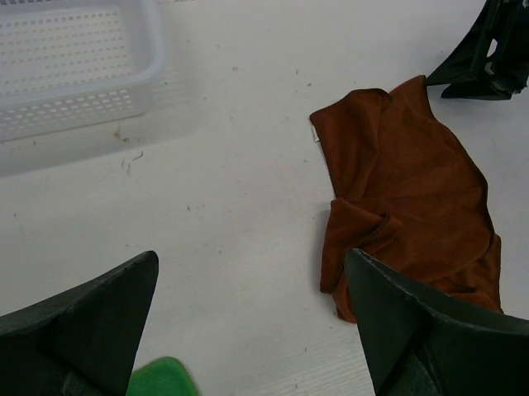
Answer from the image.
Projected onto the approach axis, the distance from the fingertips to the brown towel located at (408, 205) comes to 0.187 metres.
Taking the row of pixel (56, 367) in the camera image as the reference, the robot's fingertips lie above it.
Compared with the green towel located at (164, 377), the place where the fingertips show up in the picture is higher.
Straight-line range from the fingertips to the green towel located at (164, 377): 0.238 metres.
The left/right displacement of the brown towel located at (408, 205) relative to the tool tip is 0.187 metres to the right.
